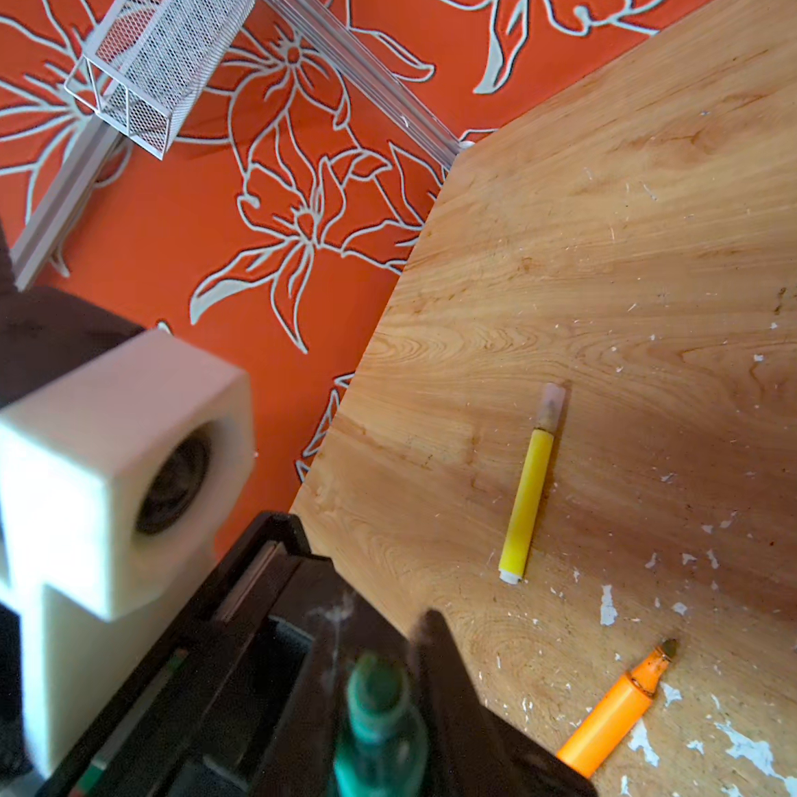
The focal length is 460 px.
Tell me, which is closer to the gripper's fingertips: the green pen seen at (379, 729) or the yellow pen seen at (528, 501)?
Answer: green pen
For the green pen seen at (379, 729) to end up at the cap seen at (552, 405), does it shift right or left?
Answer: right
To reach where the cap seen at (552, 405) sits, must the green pen seen at (379, 729) move closer to the camera or farther from the camera?
Answer: farther
